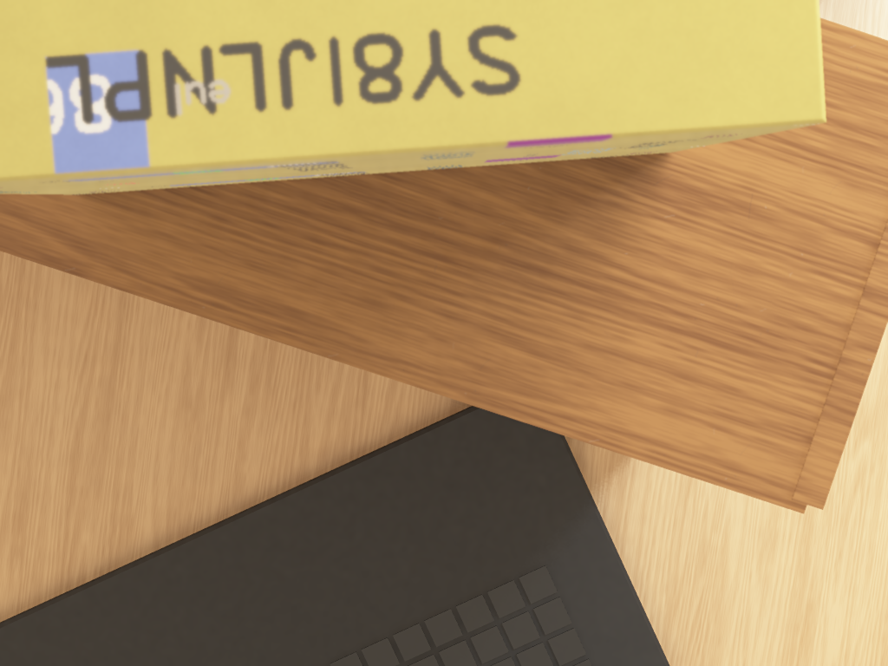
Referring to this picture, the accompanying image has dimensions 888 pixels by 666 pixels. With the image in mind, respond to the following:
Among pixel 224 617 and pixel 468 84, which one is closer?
pixel 468 84

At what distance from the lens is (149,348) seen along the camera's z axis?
3.595 feet

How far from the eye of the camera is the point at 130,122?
1.376 ft

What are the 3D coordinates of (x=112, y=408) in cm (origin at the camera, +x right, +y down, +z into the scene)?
(-18.2, 4.2, 109.8)

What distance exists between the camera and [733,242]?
2.287 feet

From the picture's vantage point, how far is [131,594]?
1.093 metres

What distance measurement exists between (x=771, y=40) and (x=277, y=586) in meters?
0.721

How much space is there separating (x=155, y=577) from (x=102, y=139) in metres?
0.700

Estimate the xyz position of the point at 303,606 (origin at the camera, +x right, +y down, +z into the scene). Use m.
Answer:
(-0.077, 0.150, 1.094)

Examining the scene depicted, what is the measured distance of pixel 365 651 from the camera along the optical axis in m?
1.094

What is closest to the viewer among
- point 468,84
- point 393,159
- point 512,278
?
point 468,84

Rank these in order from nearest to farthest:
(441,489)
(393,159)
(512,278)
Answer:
(393,159), (512,278), (441,489)

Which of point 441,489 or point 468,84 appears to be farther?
point 441,489

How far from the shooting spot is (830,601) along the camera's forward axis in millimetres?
1107

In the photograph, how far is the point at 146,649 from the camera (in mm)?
1095

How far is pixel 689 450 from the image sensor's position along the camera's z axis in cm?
70.2

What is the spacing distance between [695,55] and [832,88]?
0.288 m

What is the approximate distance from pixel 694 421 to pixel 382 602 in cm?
42.7

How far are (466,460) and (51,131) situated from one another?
0.685 meters

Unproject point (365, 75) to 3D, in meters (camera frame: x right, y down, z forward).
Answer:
(-0.016, -0.054, 0.419)

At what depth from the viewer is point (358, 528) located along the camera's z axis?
109.1 cm
